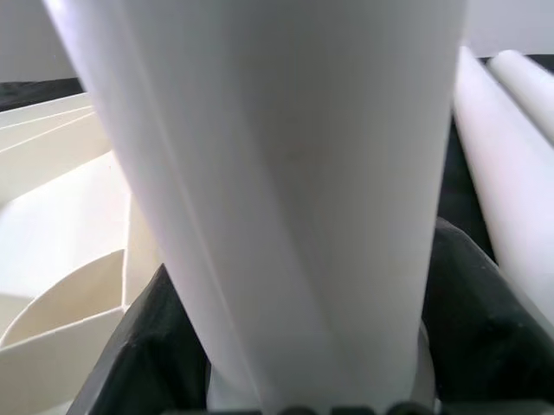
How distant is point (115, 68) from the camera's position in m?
0.05

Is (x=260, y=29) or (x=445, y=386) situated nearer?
(x=260, y=29)

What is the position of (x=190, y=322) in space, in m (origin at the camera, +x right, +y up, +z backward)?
(-0.016, -0.022, -0.064)

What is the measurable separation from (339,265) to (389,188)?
0.02 metres

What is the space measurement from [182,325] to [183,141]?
0.110 ft

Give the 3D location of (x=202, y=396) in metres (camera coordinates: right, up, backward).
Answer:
(-0.014, -0.036, -0.066)

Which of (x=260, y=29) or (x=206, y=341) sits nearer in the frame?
(x=260, y=29)

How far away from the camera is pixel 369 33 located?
0.144 feet

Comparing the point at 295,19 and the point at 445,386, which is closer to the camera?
the point at 295,19

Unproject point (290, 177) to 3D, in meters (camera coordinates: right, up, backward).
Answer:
(0.002, 0.004, -0.053)

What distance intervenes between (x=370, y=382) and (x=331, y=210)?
32mm

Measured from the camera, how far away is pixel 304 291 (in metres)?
0.06

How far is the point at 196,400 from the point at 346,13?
0.221 ft

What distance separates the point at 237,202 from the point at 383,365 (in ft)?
0.13

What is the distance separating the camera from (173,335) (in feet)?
0.20

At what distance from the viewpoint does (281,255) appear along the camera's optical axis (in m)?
0.06

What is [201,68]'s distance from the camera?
0.148 ft

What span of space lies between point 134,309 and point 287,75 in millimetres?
51

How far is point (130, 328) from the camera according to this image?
0.06 m

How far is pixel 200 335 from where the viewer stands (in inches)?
2.53

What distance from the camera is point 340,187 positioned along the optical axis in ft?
0.18
